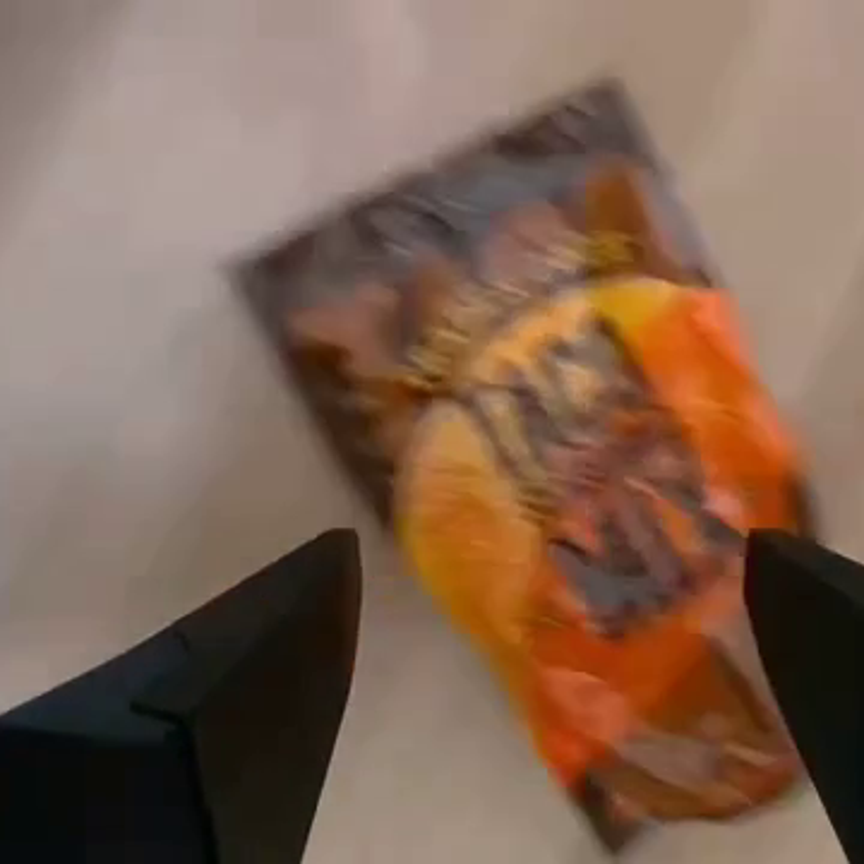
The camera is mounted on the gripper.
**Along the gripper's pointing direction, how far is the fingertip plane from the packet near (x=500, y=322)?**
0.043 m more.

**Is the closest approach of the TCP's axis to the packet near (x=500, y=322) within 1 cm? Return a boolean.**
false

